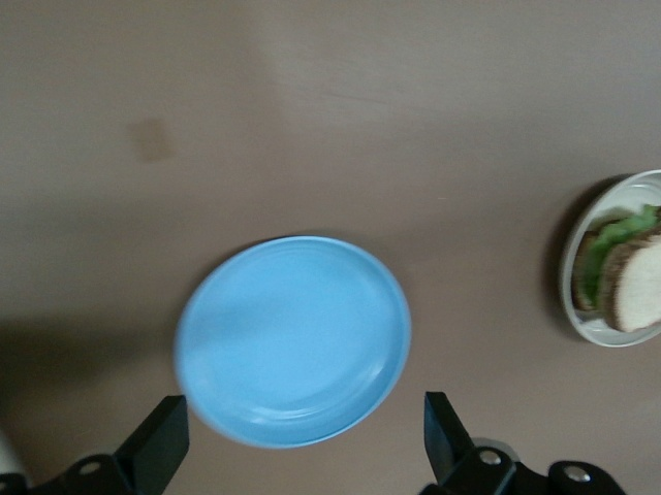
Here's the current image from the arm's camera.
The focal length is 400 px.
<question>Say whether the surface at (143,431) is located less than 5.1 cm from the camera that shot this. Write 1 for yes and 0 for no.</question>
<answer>0</answer>
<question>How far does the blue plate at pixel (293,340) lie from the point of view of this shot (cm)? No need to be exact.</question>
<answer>36</answer>
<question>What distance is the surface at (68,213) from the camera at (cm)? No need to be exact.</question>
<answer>30</answer>
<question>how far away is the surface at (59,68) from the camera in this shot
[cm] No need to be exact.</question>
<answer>27</answer>
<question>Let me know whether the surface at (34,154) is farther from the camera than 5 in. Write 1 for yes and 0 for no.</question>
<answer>1</answer>
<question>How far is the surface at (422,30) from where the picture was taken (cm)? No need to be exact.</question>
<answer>33</answer>
